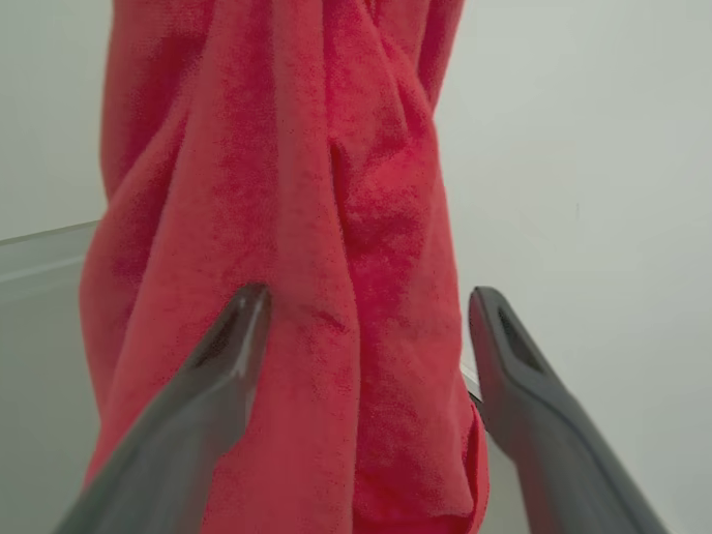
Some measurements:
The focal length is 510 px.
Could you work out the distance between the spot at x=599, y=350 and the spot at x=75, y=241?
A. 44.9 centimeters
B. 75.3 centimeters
B.
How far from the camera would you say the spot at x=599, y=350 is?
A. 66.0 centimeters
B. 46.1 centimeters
A.
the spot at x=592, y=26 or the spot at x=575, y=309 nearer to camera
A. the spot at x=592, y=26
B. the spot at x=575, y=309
A.
